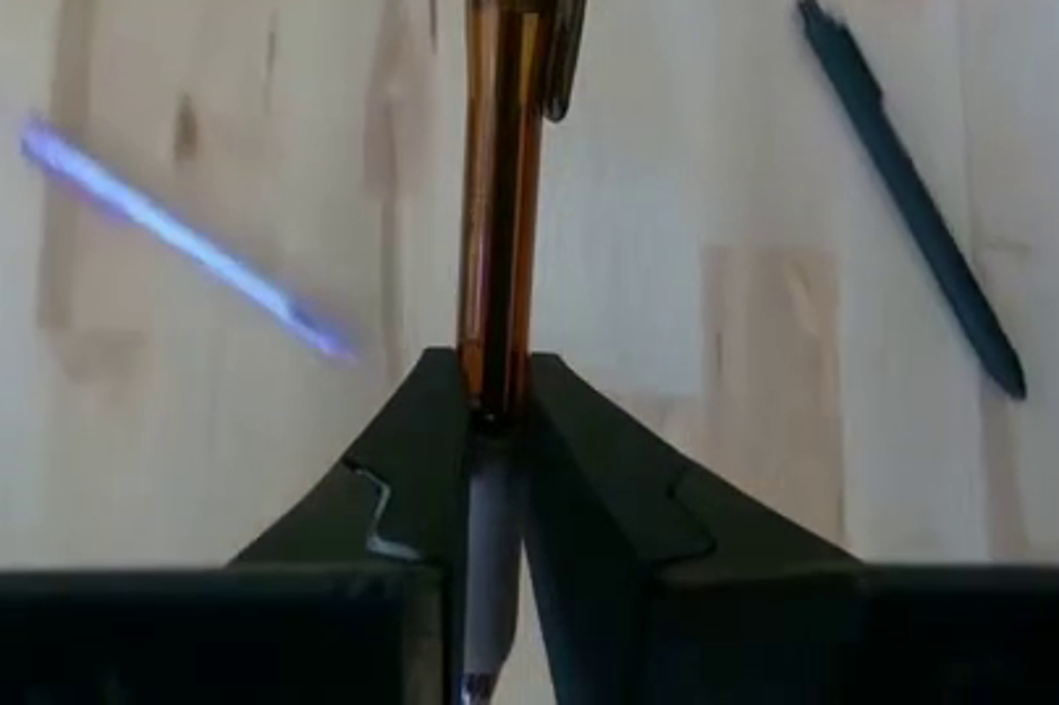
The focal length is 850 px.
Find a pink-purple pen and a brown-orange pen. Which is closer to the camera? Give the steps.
Pink-purple pen: at (184, 239), depth ≈ 28.0 cm
Brown-orange pen: at (504, 53), depth ≈ 9.6 cm
Compare the depths: 9.6 < 28.0
Answer: brown-orange pen
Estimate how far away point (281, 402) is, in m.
0.274
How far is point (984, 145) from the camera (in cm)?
27.5
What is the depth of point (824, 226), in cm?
27.4
